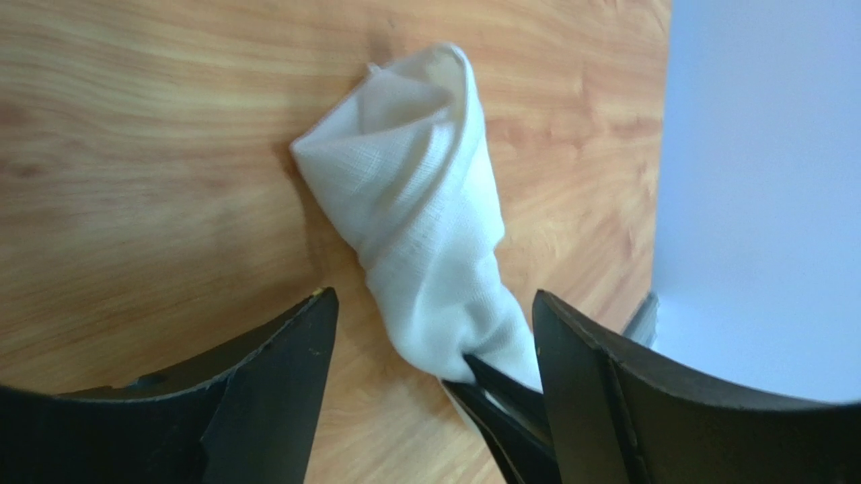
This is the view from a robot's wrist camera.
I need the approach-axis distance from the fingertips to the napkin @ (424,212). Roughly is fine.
approximately 1 in
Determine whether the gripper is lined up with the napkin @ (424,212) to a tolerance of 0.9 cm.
no
